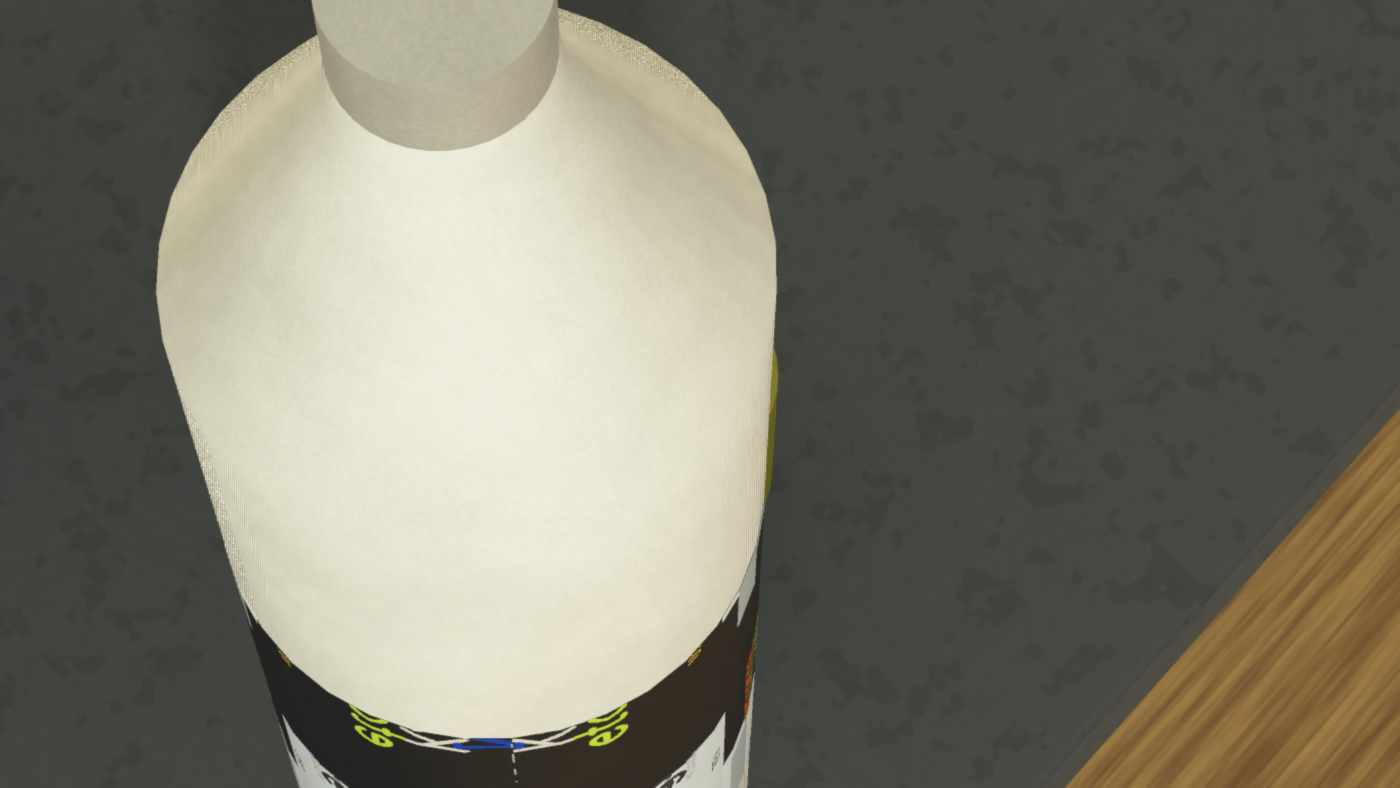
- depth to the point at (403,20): 43.5 centimetres
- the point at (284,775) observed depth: 72.1 centimetres
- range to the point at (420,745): 56.8 centimetres
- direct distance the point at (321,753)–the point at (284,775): 11.9 centimetres
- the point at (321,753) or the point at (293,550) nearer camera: the point at (293,550)
